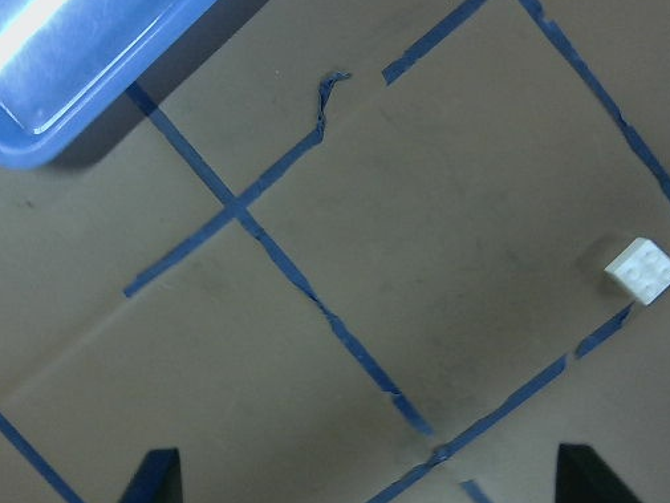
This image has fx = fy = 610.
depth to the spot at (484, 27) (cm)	41
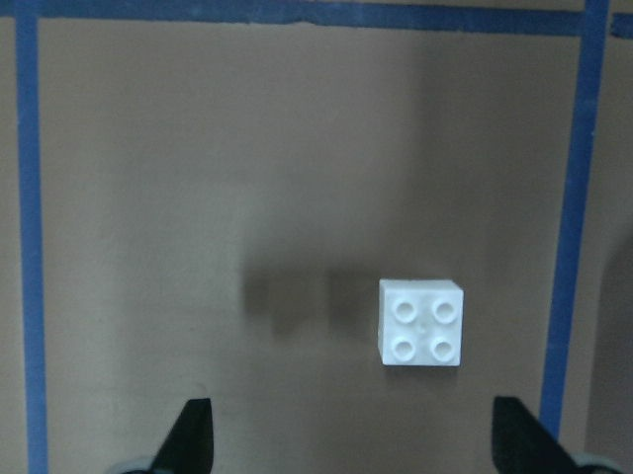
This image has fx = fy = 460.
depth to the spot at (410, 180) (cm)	18
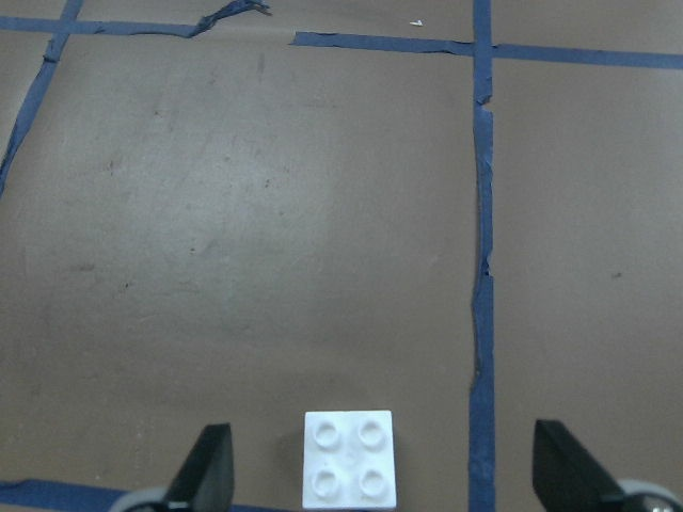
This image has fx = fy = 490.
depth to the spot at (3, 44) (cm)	28
